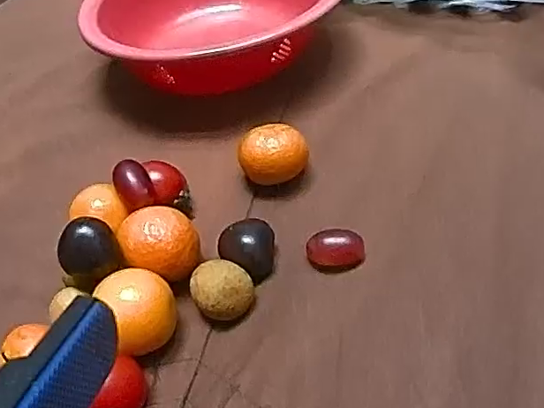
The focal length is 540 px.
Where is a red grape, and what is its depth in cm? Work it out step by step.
Position in the image: (336, 249)
Edge pixels: (306, 250), (366, 250)
Size in pixels = 366 − 306 = 60 px
Real size ≈ 2.8 cm
Distance = focal length × real size / size in pixels = 540 × 2.8 / 60 = 25.2 cm
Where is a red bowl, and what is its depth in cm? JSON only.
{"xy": [212, 11], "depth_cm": 43.4}
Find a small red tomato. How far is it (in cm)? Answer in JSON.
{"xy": [119, 395], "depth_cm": 18.2}
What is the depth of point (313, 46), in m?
0.397
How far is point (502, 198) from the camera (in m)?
0.279
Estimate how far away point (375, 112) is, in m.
0.337
